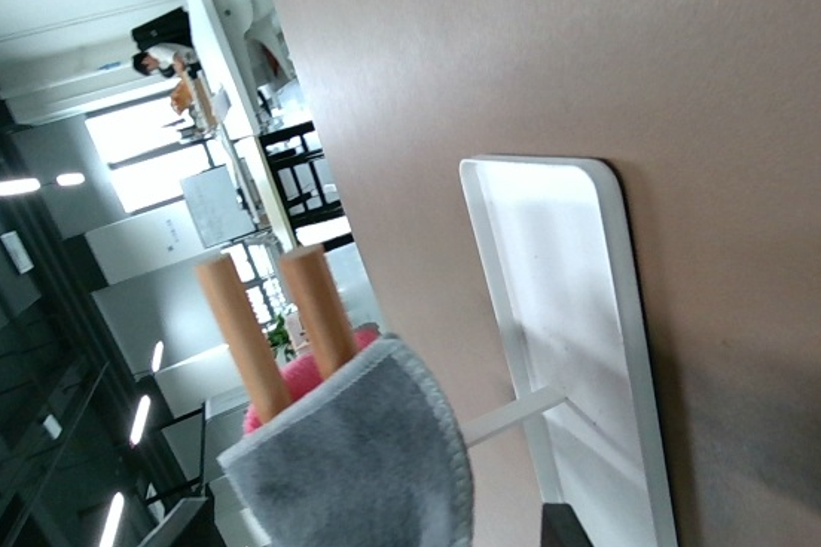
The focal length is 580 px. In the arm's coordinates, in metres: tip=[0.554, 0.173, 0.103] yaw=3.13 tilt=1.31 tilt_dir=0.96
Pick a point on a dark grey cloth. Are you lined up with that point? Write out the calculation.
Dark grey cloth: pixel (354, 479)
Going straight down, the gripper lands at: (434, 485)
Gap right in the image ≈ -0.017 m
Gap up in the image ≈ -0.017 m
Image right, in the arm's axes = (cos(yaw), sin(yaw)) = (cos(3.13), sin(3.13)) = (-1.000, 0.012)
Image up, in the arm's axes = (-sin(yaw), cos(yaw)) = (-0.012, -1.000)
Move = gap right × image right + gap up × image up = -0.017 × (-1.000, 0.012) + (-0.017) × (-0.012, -1.000) = (0.017, 0.017) m
Goal = tip + move = (0.554, 0.173) + (0.017, 0.017) = (0.571, 0.190) m
Length of the move = √(0.017² + 0.017²) = 0.024 m
Lined up (within 0.02 m)? 0.024 ≥ 0.02, so no
